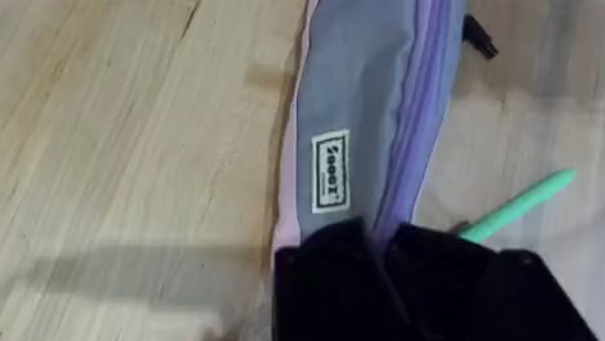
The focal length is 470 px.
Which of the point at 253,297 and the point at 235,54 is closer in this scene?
the point at 253,297

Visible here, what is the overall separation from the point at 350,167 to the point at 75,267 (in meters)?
0.16

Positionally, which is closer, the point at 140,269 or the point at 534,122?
the point at 140,269

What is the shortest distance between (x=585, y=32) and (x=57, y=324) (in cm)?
39.2

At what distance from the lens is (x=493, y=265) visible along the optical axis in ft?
0.52

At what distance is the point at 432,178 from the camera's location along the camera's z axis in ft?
0.98

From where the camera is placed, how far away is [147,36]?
0.28m

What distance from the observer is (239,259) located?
10.19 inches

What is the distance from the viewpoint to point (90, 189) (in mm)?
252

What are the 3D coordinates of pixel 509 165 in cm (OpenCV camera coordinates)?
(13.2, -0.3, 31.2)

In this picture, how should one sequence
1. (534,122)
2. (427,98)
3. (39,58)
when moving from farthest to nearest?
(534,122), (39,58), (427,98)

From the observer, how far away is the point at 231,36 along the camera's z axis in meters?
0.30

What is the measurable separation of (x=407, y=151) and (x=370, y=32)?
59 millimetres

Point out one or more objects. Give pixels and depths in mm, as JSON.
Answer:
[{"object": "grey panel", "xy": [357, 85], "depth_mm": 210}]

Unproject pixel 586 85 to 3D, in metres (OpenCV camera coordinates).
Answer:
(0.194, -0.058, 0.342)

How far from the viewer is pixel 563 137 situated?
0.33 meters

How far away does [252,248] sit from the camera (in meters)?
0.26

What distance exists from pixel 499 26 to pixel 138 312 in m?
0.30
